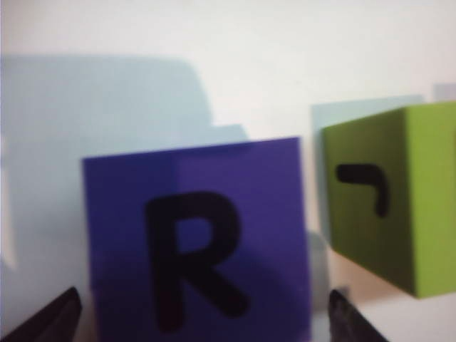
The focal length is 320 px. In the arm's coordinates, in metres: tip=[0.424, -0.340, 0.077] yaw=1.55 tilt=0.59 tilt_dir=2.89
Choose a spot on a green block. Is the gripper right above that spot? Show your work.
Green block: at (392, 159)
Where the gripper would land: (202, 301)
Offset right in the image ≈ 0.050 m
Offset up in the image ≈ 0.042 m
Image right, in the arm's axes = (cos(yaw), sin(yaw)) = (cos(1.55), sin(1.55)) = (0.021, 1.000)
Image up, in the arm's axes = (-sin(yaw), cos(yaw)) = (-1.000, 0.021)
Move = offset right * image right + offset up * image up = 0.050 * (0.021, 1.000) + 0.042 * (-1.000, 0.021) = (-0.041, 0.051) m
Target = tip + move = (0.424, -0.340) + (-0.041, 0.051) = (0.383, -0.289) m
Distance to move = sqrt((-0.041)^2 + 0.051^2) = 0.065 m
Lined up (within 0.02 m)? 0.065 >= 0.02, so no
